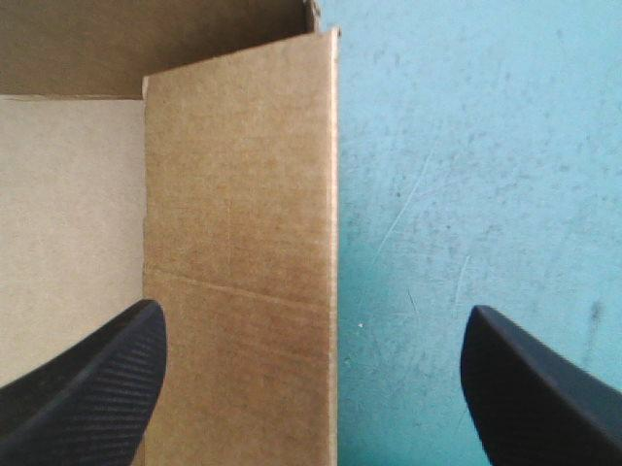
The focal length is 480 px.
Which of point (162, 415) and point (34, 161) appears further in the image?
point (34, 161)

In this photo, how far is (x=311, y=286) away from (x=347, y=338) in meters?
0.123

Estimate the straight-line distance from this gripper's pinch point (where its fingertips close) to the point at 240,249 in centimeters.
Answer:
4.9

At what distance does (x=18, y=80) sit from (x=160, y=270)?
11.9cm

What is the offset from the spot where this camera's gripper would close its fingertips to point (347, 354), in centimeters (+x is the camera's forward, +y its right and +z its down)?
(13.4, 1.9, 4.5)

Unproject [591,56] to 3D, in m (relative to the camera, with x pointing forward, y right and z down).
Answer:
(0.251, 0.146, -0.080)

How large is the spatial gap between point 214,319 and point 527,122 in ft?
0.620

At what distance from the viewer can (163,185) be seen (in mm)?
187

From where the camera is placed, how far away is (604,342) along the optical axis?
0.834 feet

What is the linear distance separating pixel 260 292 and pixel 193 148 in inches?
2.32

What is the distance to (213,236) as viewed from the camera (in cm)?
16.9

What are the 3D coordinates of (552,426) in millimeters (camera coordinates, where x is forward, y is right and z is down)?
(82, 41, 37)

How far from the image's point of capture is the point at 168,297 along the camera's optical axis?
186 millimetres

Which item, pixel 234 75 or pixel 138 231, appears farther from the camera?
pixel 138 231

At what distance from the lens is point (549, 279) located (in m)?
0.254

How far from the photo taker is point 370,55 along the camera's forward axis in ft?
0.831

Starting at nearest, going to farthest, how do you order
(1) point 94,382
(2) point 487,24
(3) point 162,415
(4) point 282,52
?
(1) point 94,382
(4) point 282,52
(3) point 162,415
(2) point 487,24

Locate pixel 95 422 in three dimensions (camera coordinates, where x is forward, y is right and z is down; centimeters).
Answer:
(8.6, -3.8, 3.8)

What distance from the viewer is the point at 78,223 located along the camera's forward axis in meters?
0.253

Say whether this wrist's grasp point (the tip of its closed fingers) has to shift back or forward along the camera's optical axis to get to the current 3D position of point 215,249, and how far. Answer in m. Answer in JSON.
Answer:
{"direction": "forward", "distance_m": 0.046}

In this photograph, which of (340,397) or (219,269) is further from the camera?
(340,397)

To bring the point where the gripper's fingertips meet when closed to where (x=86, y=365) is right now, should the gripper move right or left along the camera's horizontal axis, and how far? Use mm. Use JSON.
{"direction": "left", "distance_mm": 41}

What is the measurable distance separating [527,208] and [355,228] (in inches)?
3.57

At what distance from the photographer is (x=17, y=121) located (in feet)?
0.825

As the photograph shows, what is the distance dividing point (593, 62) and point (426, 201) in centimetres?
11.2

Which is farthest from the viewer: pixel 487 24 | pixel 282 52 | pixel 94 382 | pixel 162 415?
pixel 487 24

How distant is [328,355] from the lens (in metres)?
0.141
